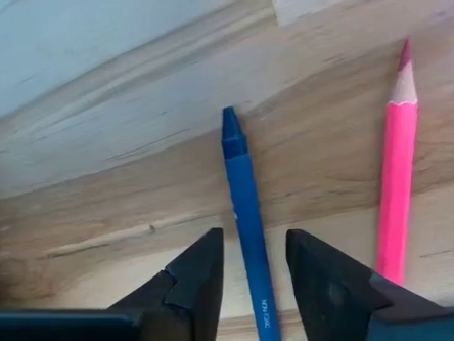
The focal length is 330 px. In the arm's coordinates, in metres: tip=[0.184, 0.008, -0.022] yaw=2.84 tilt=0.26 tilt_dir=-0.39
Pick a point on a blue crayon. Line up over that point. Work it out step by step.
Blue crayon: at (246, 236)
Spot straight below the gripper: (264, 245)
Gap right in the picture ≈ -0.004 m
Gap up in the picture ≈ 0.007 m
Picture right, in the arm's axes = (cos(yaw), sin(yaw)) = (cos(2.84), sin(2.84)) = (-0.955, 0.297)
Picture up, in the arm's axes = (-sin(yaw), cos(yaw)) = (-0.297, -0.955)
Move = gap right · picture right + gap up · picture up = -0.004 · (-0.955, 0.297) + 0.007 · (-0.297, -0.955) = (0.002, -0.008) m
Target = tip + move = (0.184, 0.008) + (0.002, -0.008) = (0.186, 0.000) m
Distance to move = √(0.002² + (-0.008)²) = 0.008 m
Lined up to begin with (within 0.02 m)? 0.008 < 0.02, so yes
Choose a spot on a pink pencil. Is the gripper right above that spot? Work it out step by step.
Pink pencil: at (395, 175)
Spot straight below the gripper: (264, 245)
Gap right in the picture ≈ 0.035 m
Gap up in the picture ≈ 0.029 m
Picture right, in the arm's axes = (cos(yaw), sin(yaw)) = (cos(2.84), sin(2.84)) = (-0.955, 0.297)
Picture up, in the arm's axes = (-sin(yaw), cos(yaw)) = (-0.297, -0.955)
Move = gap right · picture right + gap up · picture up = 0.035 · (-0.955, 0.297) + 0.029 · (-0.297, -0.955) = (-0.042, -0.017) m
Target = tip + move = (0.184, 0.008) + (-0.042, -0.017) = (0.142, -0.009) m
Distance to move = √((-0.042)² + (-0.017)²) = 0.045 m
Lined up (within 0.02 m)? 0.045 ≥ 0.02, so no
